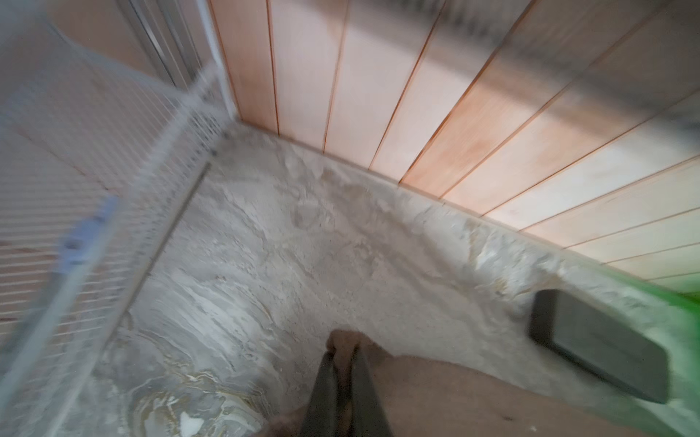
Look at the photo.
Q: What's the distance from my viewpoint to the spot at column 569, row 185 in centimetres? Reply in plain English.
A: The photo places the spot at column 569, row 185 at a depth of 27.8 centimetres.
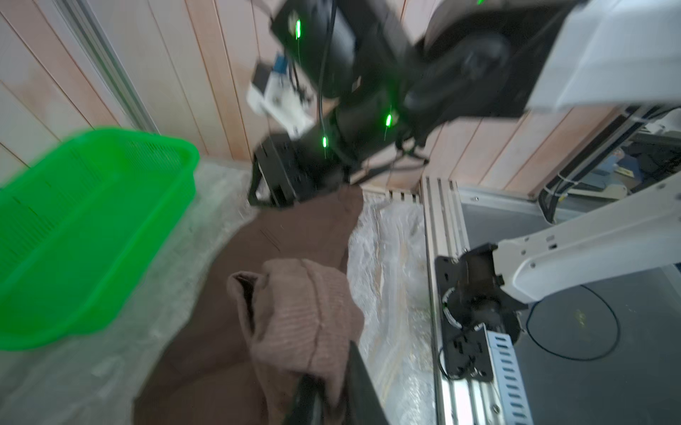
Q: What's the distance from my viewpoint to the spot at column 195, row 285 in centimetres? Reply in plain English.
A: The photo places the spot at column 195, row 285 at a depth of 42.5 centimetres.
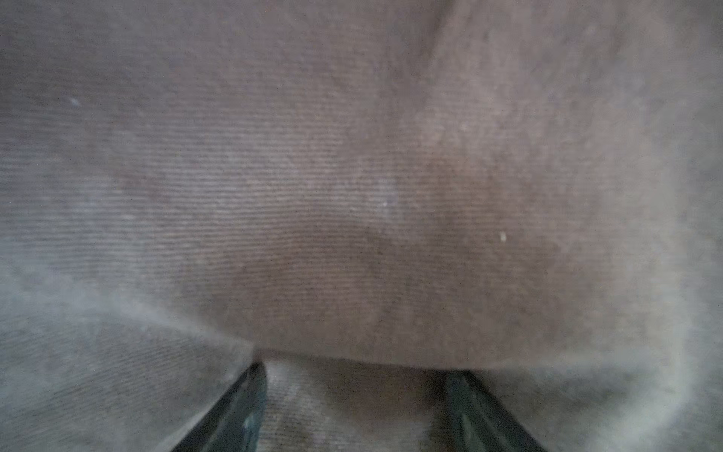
Q: What's the distance from my viewpoint to the spot at column 64, row 119 in centimetres? Reply in plain English.
A: The photo places the spot at column 64, row 119 at a depth of 7.3 centimetres.
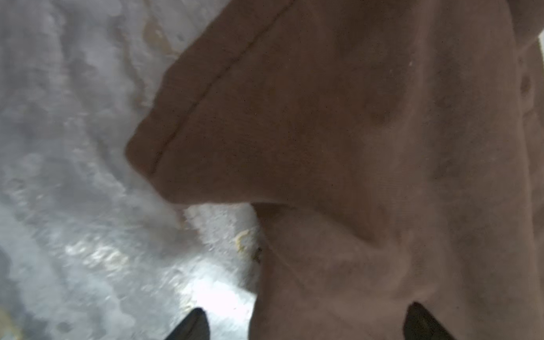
Q: What's the distance from my viewpoint to the spot at column 492, row 193 in centimetres? Reply in plain English.
A: The photo places the spot at column 492, row 193 at a depth of 11.2 centimetres.
